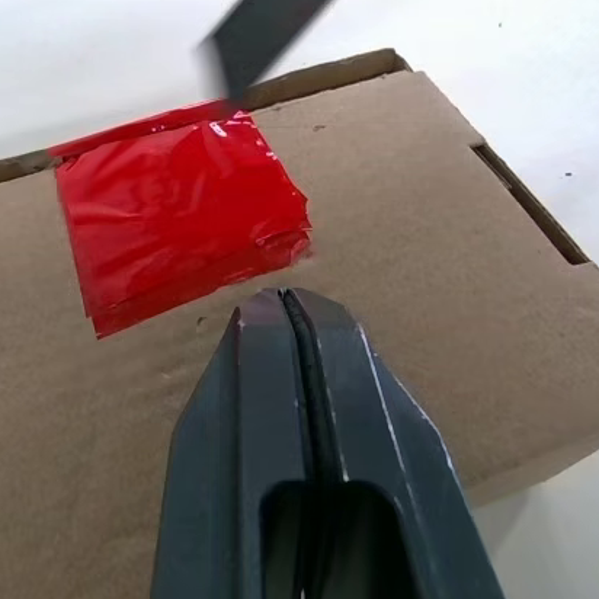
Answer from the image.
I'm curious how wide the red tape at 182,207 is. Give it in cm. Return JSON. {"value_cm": 4.6}
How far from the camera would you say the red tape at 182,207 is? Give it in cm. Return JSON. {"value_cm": 11.7}
